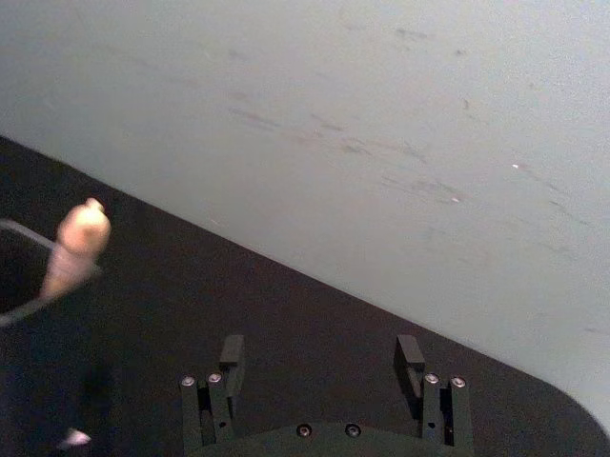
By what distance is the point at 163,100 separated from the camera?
0.460 m

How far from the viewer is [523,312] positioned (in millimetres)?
399

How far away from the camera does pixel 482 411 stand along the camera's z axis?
1.174 feet

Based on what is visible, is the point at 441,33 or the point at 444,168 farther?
the point at 444,168

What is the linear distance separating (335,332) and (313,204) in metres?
0.148

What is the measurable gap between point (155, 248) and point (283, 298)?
157 millimetres

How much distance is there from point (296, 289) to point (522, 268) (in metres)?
0.239

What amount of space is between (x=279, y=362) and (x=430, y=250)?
20.0 centimetres

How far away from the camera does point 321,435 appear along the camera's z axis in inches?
3.96

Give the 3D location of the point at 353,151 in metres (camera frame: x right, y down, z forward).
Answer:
(0.054, -0.083, 0.404)

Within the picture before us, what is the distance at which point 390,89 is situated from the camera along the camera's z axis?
0.369m

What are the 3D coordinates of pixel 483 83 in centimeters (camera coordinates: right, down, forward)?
(16.5, -13.3, 34.1)

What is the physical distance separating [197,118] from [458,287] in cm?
36.2

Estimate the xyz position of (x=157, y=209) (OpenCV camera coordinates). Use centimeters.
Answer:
(-19.2, -2.5, 49.6)

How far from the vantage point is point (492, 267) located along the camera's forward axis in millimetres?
394

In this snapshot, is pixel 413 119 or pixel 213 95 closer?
pixel 413 119

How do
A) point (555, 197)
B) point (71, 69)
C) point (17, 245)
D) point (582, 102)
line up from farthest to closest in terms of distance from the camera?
point (71, 69), point (555, 197), point (582, 102), point (17, 245)

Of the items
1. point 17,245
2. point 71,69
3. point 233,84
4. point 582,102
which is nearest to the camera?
point 17,245

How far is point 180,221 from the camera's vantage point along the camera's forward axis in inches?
19.04

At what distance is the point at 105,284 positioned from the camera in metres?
0.364

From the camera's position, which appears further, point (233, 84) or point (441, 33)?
point (233, 84)

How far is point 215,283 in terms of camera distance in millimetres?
405

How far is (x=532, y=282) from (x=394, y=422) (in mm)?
203
